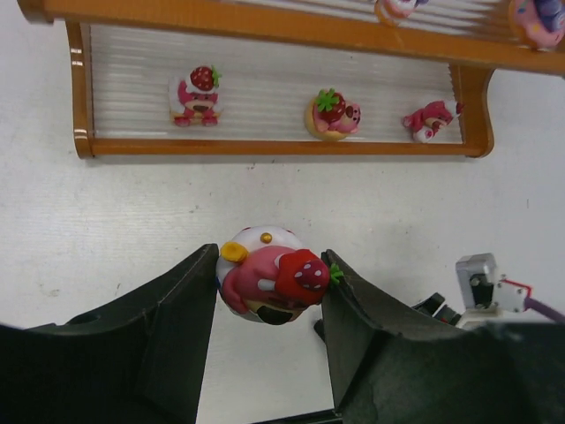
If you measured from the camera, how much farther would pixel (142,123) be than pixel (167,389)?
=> The gap is 26.7 cm.
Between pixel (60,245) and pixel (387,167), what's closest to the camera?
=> I'd say pixel (60,245).
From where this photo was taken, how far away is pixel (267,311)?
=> Roughly 12.0 cm from the viewpoint.
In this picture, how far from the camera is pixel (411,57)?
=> Pixel (411,57) sits about 27.9 cm away.
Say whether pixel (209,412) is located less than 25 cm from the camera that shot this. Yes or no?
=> No
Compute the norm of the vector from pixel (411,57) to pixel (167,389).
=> My estimate is 29.2 cm.
